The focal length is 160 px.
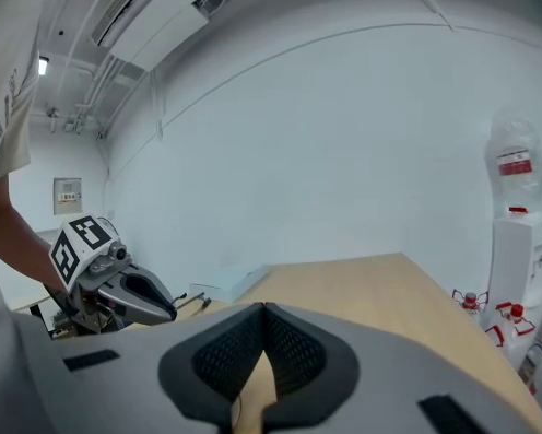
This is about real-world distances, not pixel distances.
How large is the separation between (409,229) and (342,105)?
735mm

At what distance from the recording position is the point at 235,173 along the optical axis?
1.054 m

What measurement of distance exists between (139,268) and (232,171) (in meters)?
0.931

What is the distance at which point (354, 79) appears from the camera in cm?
72.2

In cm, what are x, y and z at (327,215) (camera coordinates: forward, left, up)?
(84.9, -29.8, 0.7)

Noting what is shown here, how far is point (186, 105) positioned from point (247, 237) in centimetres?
130.5

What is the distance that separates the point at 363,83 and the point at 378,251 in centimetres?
92.2

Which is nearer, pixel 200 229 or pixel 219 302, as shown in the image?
pixel 219 302

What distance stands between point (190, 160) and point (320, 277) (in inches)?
49.00

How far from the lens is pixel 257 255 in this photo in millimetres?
1028

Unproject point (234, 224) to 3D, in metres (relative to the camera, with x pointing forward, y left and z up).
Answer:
(1.081, 0.244, -0.050)

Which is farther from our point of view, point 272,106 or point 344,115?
point 272,106

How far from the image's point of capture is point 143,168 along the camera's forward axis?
1.528m

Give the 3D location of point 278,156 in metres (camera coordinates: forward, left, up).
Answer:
(0.935, -0.042, 0.351)

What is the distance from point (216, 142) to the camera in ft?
3.617

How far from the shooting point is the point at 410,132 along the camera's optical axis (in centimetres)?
64.4

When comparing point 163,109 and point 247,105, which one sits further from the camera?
point 163,109

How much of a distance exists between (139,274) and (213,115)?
1.268 metres

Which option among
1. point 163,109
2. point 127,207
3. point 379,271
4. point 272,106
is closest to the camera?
point 379,271

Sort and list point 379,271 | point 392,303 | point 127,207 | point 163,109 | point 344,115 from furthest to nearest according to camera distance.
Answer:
1. point 127,207
2. point 163,109
3. point 344,115
4. point 379,271
5. point 392,303

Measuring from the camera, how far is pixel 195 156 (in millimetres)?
1195

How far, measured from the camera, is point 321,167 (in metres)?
0.843

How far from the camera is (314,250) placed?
2.911 ft
